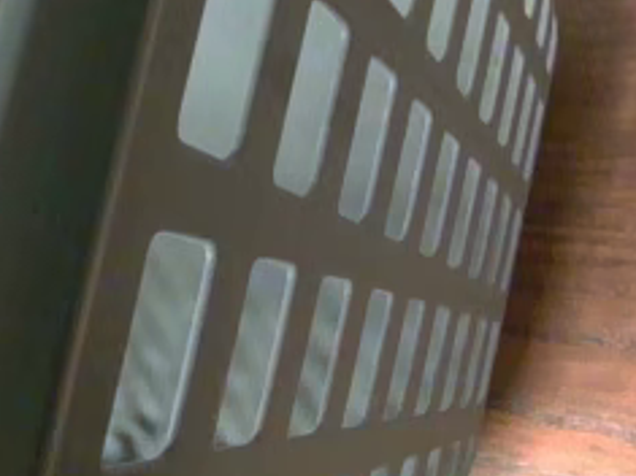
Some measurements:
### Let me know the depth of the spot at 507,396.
31.4 cm

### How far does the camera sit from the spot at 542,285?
31.5 cm

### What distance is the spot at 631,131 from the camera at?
30.9 cm

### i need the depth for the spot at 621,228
30.5 cm

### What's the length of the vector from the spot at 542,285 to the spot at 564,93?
7.3 cm

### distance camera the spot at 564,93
32.3 cm

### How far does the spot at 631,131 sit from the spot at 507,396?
10.6 cm

